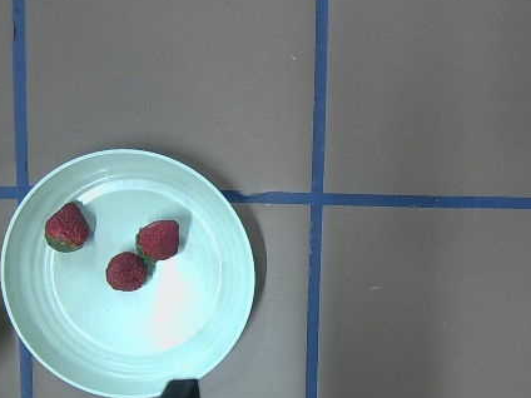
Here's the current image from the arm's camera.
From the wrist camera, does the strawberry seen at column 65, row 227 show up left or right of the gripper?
Left.
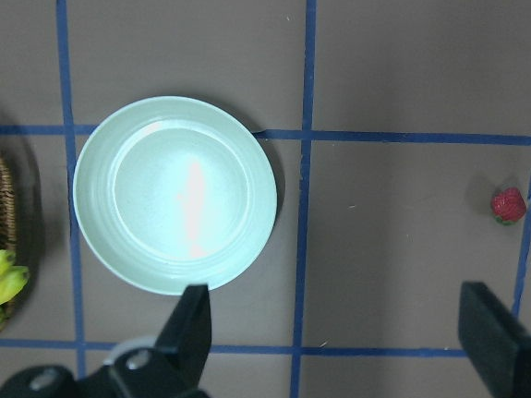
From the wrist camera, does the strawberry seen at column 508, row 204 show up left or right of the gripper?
Right.
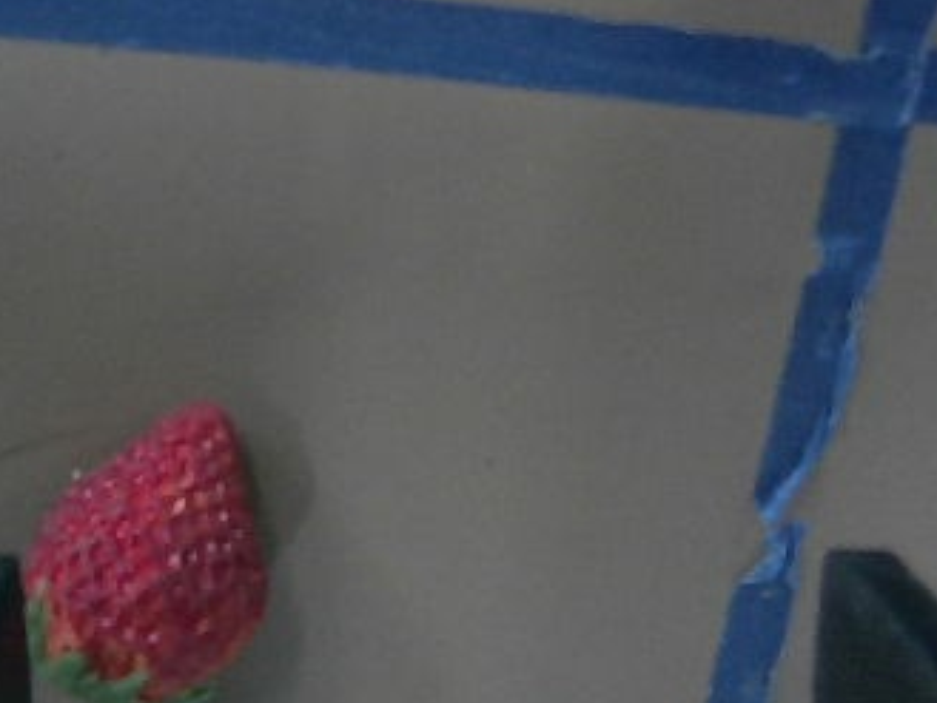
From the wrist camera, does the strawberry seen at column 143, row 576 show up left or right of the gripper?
Left.
